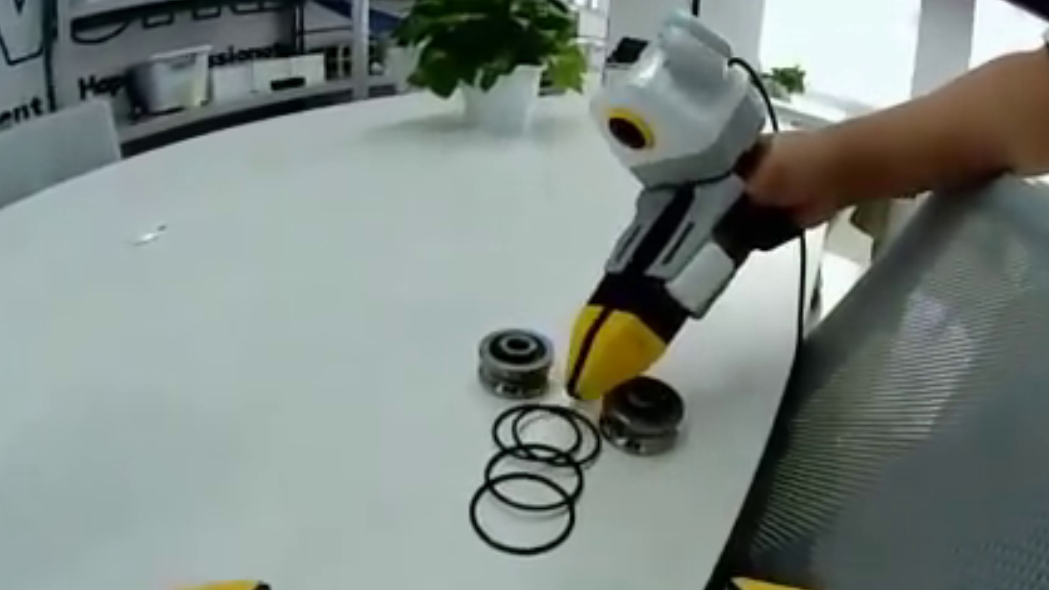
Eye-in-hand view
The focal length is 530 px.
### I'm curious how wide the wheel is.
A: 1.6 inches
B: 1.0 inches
A

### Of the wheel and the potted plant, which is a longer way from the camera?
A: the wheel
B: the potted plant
B

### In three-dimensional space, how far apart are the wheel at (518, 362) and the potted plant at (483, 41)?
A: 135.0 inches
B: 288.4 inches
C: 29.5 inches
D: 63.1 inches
C

